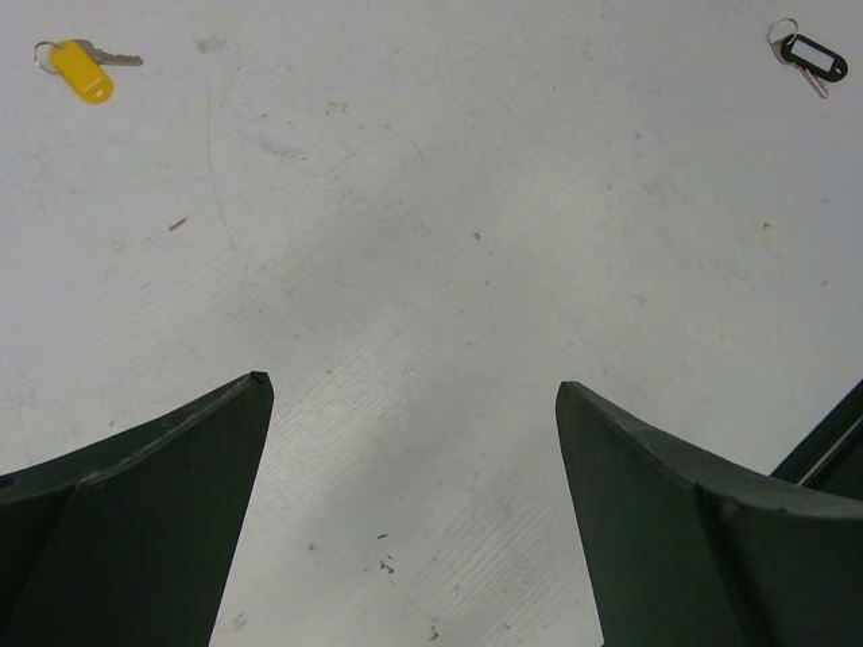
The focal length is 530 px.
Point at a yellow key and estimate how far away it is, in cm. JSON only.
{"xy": [70, 59], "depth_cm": 34.0}
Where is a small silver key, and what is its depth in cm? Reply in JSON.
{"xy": [105, 59], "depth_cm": 34.5}
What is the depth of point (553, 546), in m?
0.294
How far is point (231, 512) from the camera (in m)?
0.123
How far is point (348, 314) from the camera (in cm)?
31.7
